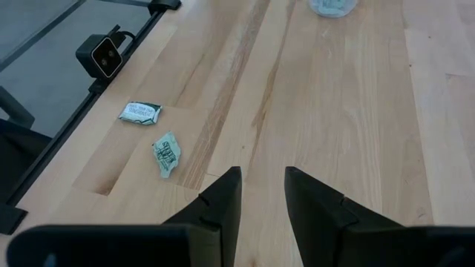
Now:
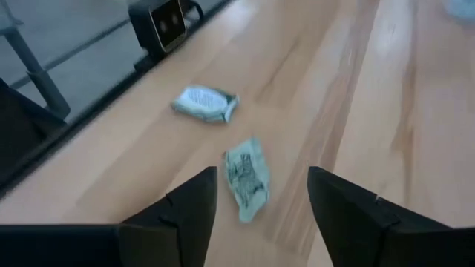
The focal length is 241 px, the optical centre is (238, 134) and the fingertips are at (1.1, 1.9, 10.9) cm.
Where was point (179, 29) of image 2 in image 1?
[116, 60]
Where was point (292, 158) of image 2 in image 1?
[194, 139]
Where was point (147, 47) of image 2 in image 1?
[95, 76]
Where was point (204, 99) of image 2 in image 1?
[139, 110]
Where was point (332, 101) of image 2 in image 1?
[222, 98]
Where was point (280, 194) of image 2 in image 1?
[187, 160]
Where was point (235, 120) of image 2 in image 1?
[160, 120]
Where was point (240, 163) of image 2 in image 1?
[163, 147]
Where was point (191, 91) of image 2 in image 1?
[131, 105]
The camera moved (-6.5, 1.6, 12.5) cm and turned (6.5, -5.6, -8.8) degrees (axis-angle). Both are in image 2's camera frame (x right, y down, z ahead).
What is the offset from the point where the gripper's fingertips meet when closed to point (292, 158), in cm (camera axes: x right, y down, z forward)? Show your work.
Same point in image 1: (194, 139)
Lens distortion: small
Corrected for the turn = (194, 139) rotated by (-6.5, 5.6, 8.8) degrees = (215, 161)
Shift in x = 215 − 292 = -77 px
Pixels from centre = 215 − 238 = -23 px
Depth = (focal length × move right − pixels from centre × move ahead) / shift = (241 × (-6.5) − (-23) × 12.5) / (-77) = (-1566.5 − (-287.5)) / (-77) = -1279 / (-77) = 16.6 cm
Right of the camera = (x − centre x) × depth / focal length = (292 − 238) × 16.6 / 241 = 3.7 cm
Down from the camera = (y − centre y) × depth / focal length = (158 − 134) × 16.6 / 241 = 1.7 cm
Offset = (right, down, depth) − fingertips = (3.7, 1.7, 16.6) − (1.1, 1.9, 10.9) = (2.6, -0.2, 5.7) cm
Would the fingertips close on that exact spot? no
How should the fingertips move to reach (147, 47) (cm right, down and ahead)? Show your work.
Same point in image 1: (95, 76)
Lens distortion: small
Corrected for the turn = (95, 76) rotated by (-6.5, 5.6, 8.8) degrees = (136, 88)
Shift in y = 88 − 47 = 41 px
Pixels from centre = 88 − 134 = -46 px
Depth = (focal length × move down − pixels from centre × move ahead) / shift = (241 × 1.6 − (-46) × 12.5) / 41 = (385.6 − (-575)) / 41 = 960.6 / 41 = 23.4 cm
Right of the camera ≈ -8.9 cm
Down from the camera ≈ -8.6 cm
Offset = (right, down, depth) − fingertips = (-8.9, -8.6, 23.4) − (1.1, 1.9, 10.9) = (-10.0, -10.5, 12.5) cm
Would the fingertips close on that exact spot? no
